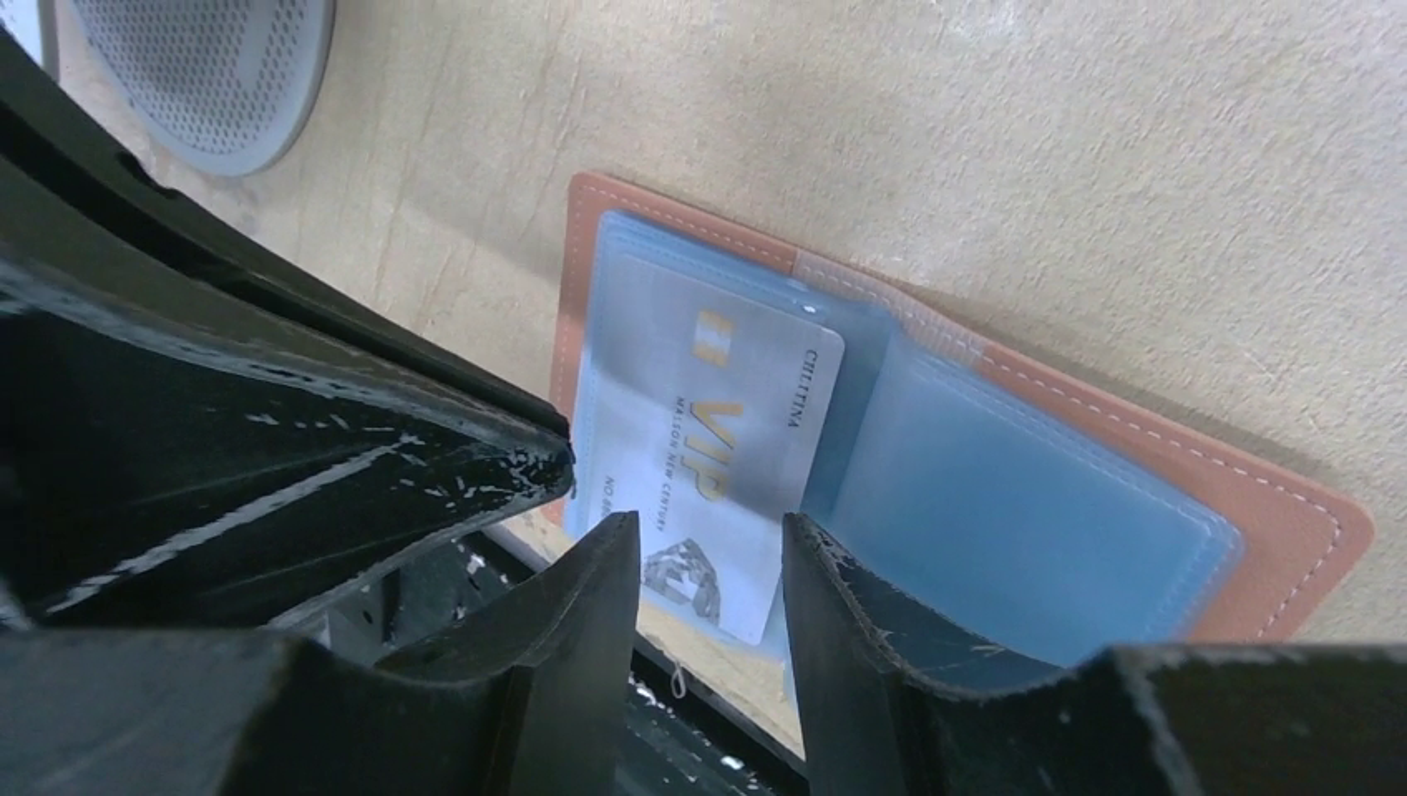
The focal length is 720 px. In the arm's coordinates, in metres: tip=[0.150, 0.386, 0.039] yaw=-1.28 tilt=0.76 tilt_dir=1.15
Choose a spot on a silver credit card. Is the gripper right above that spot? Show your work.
Silver credit card: pixel (717, 400)
Going straight down, the gripper lands at: (751, 505)
Gap right in the image ≈ -0.009 m
Gap up in the image ≈ 0.023 m
Image right, in the arm's axes = (cos(yaw), sin(yaw)) = (cos(-1.28), sin(-1.28)) = (0.287, -0.958)
Image up, in the arm's axes = (-sin(yaw), cos(yaw)) = (0.958, 0.287)
Move = gap right × image right + gap up × image up = -0.009 × (0.287, -0.958) + 0.023 × (0.958, 0.287) = (0.019, 0.015) m
Goal = tip + move = (0.150, 0.386) + (0.019, 0.015) = (0.169, 0.401) m
Distance to move = √(0.019² + 0.015²) = 0.024 m
Lined up (within 0.02 m)? 0.024 ≥ 0.02, so no
